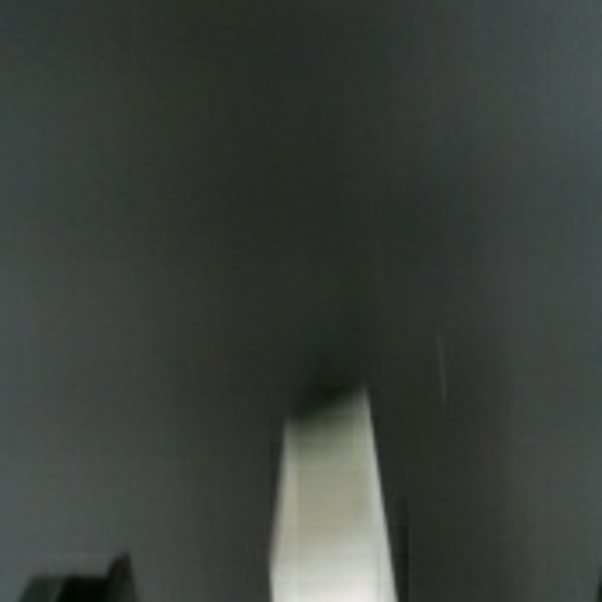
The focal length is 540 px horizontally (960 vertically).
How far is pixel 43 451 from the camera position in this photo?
14.6 cm

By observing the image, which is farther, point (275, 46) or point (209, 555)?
point (209, 555)

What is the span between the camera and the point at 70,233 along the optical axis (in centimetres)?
13.5

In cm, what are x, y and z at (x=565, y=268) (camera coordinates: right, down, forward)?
(6.2, -0.4, 12.6)

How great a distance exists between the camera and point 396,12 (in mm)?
120

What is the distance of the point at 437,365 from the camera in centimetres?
13.3

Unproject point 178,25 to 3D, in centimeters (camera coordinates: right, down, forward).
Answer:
(-2.7, -3.4, 12.4)

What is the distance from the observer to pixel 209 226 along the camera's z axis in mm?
132

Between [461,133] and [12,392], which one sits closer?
[461,133]

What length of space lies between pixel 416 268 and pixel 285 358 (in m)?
0.035

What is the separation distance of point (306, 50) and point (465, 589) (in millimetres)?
88

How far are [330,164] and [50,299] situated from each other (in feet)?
0.235

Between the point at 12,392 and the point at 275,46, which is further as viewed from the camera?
the point at 12,392

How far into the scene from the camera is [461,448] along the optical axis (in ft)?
0.446

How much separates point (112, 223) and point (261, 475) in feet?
0.166

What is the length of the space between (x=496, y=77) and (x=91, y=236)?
0.317 feet

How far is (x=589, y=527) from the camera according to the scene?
13.6 centimetres

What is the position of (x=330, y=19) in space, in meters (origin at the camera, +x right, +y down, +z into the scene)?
(0.007, -0.035, 0.121)

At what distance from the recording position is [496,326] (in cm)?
13.0

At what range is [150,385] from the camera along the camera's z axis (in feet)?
0.461

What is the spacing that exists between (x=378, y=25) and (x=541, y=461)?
73 millimetres
